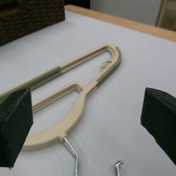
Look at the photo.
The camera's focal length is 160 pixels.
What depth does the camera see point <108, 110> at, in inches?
9.5 in
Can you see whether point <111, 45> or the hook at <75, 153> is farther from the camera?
Point <111, 45>
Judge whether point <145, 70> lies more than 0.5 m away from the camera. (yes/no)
No
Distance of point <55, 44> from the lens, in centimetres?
39.1 cm
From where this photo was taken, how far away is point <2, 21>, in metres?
0.369 m
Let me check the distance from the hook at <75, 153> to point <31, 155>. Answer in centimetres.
5.4 cm
